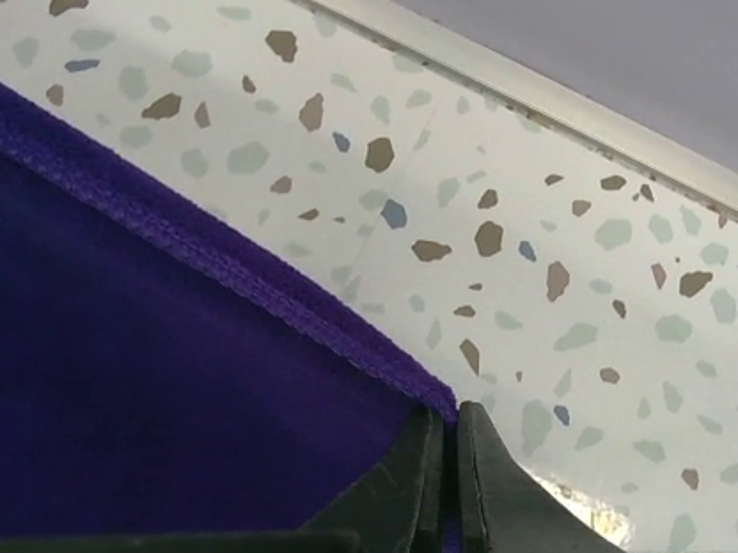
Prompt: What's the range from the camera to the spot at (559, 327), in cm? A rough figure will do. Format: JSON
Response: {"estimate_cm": 35}

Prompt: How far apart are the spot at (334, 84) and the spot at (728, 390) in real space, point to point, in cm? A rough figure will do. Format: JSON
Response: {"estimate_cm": 26}

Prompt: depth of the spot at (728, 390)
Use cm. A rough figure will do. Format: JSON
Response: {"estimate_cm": 34}

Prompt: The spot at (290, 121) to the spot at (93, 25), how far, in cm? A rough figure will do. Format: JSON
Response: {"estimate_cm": 11}

